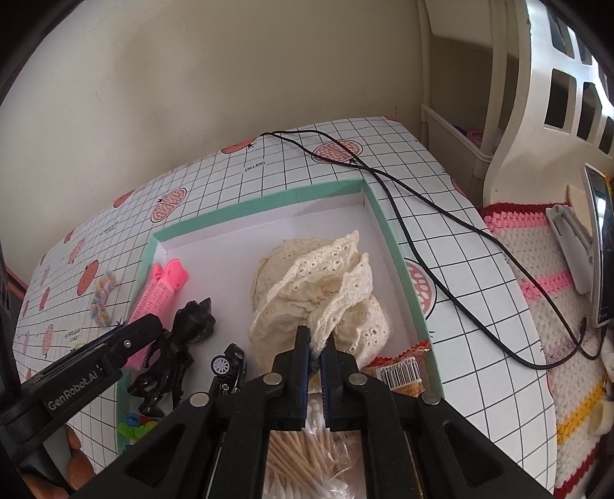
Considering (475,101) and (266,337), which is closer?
(266,337)

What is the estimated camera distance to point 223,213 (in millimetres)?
212

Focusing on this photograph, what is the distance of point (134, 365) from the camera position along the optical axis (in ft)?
0.42

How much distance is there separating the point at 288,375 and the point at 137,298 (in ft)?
0.60

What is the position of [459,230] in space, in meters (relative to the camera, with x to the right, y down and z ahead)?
(0.137, -0.038, 0.185)

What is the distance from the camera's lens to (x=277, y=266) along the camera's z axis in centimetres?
15.1

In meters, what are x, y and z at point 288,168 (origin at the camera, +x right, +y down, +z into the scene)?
(-0.030, -0.131, 0.280)

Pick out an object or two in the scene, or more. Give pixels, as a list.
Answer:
- white cut-out panel (568,96)
- black cable (422,215)
- crocheted mat (521,242)

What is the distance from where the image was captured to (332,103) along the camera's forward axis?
35.7 centimetres

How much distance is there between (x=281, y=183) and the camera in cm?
26.3

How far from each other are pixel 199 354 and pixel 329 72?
0.46m

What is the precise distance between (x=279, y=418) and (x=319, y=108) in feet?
1.51

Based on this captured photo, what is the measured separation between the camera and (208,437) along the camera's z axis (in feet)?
0.17

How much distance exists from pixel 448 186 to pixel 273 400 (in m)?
0.26

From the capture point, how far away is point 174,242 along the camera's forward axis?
22.6cm

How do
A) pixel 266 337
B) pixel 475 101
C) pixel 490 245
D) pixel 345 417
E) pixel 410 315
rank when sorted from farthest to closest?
pixel 475 101 → pixel 490 245 → pixel 410 315 → pixel 266 337 → pixel 345 417

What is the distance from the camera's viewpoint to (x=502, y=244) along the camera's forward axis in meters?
0.17

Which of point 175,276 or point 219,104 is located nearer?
point 175,276
